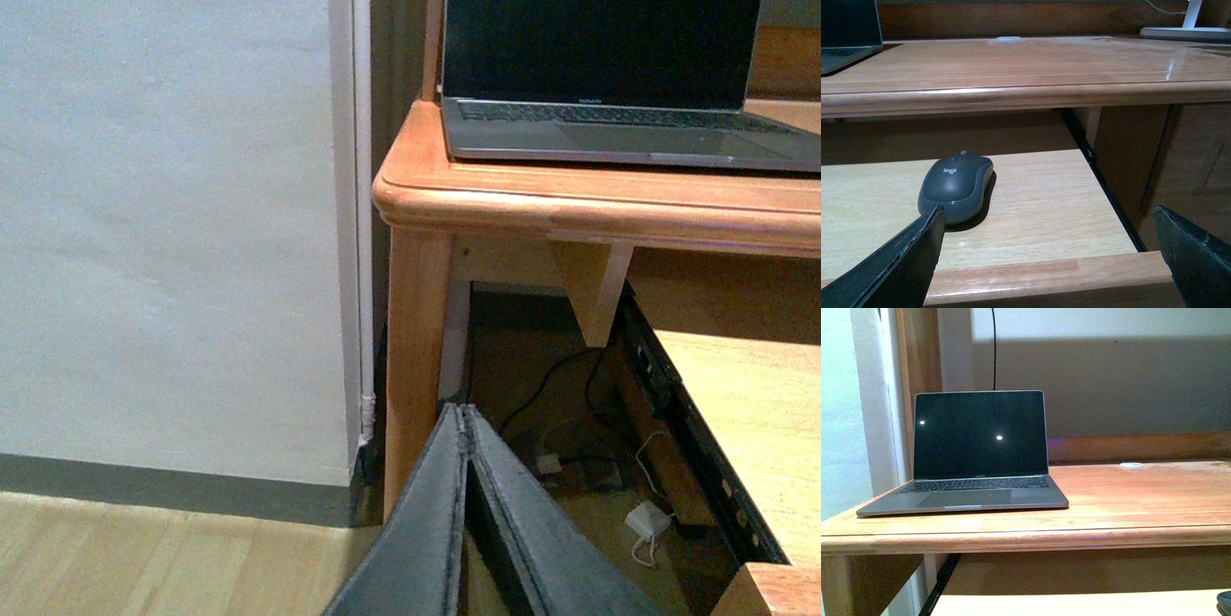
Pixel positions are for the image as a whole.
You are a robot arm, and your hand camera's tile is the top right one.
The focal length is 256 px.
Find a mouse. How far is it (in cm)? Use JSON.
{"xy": [956, 186], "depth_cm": 20.3}
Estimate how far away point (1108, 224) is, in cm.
21.2
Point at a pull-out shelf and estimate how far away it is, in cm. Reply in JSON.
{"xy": [1039, 193], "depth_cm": 24.7}
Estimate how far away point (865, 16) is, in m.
0.469
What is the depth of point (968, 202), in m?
0.200
